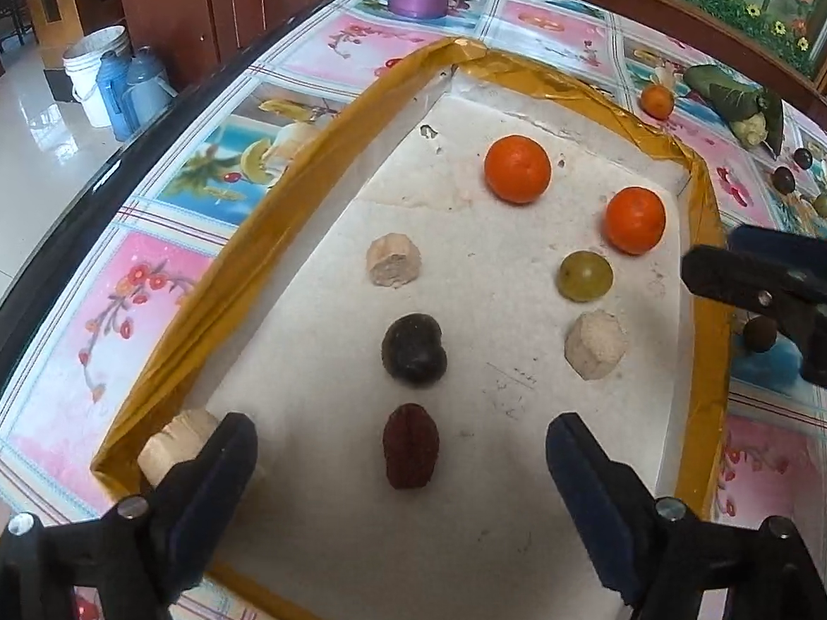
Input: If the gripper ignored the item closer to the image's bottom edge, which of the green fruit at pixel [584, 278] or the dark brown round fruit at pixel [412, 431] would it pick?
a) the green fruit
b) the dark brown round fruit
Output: a
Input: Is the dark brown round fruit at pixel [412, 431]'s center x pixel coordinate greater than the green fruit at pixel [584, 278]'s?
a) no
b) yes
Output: a
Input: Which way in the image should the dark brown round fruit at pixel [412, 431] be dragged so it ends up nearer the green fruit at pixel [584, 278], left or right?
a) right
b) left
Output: a
